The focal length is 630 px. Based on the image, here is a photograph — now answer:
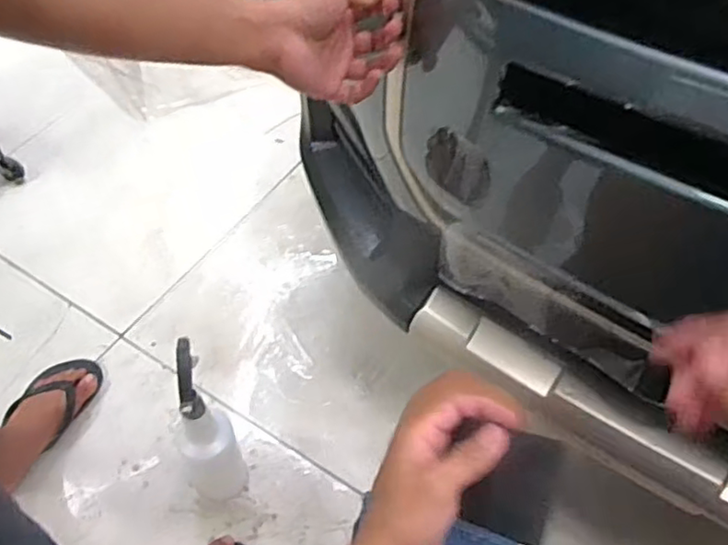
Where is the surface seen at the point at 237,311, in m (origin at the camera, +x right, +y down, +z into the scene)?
(-0.255, 0.080, 1.240)

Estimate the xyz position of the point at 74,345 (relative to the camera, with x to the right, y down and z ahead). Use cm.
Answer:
(-56.1, 14.0, 115.4)

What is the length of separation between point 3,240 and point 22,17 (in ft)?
3.630

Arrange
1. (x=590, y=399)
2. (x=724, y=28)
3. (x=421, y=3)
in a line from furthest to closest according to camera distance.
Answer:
(x=590, y=399) → (x=421, y=3) → (x=724, y=28)

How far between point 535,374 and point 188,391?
42.5 centimetres

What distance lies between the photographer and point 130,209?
1.476m

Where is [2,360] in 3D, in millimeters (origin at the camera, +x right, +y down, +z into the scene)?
(-747, 181, 1212)

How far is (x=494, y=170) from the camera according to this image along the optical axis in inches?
24.40

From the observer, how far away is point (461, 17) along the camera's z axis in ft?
1.885

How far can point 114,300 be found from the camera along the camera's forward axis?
4.108 ft

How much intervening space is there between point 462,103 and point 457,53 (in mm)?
46

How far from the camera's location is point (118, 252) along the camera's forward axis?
1366mm

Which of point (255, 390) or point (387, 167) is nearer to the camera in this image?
point (387, 167)

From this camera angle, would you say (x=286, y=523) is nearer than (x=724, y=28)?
No

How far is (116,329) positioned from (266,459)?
1.379 ft

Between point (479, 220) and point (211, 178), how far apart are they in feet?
3.303

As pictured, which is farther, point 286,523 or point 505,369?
point 286,523

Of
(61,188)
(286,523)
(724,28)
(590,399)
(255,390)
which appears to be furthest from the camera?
(61,188)

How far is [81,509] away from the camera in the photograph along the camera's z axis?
944 millimetres

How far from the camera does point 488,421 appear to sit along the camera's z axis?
1.303 feet

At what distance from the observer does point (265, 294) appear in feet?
4.161

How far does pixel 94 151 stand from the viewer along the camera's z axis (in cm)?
158.6

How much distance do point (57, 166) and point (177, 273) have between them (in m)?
0.499
